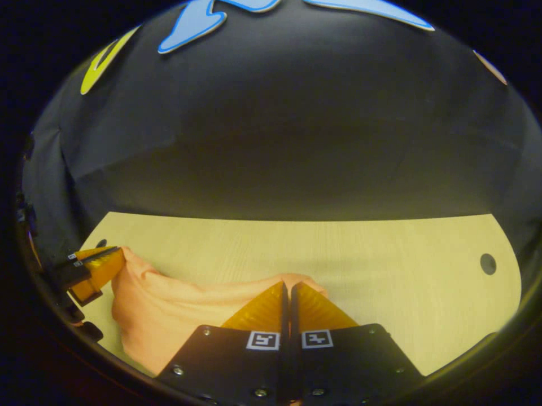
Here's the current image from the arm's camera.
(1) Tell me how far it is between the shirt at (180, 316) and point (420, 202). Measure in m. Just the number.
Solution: 0.506
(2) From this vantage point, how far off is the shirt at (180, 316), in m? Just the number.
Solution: 0.191
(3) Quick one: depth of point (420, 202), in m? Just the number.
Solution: 0.293
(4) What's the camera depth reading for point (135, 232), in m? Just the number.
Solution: 0.406
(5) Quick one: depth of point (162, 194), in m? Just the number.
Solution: 0.404
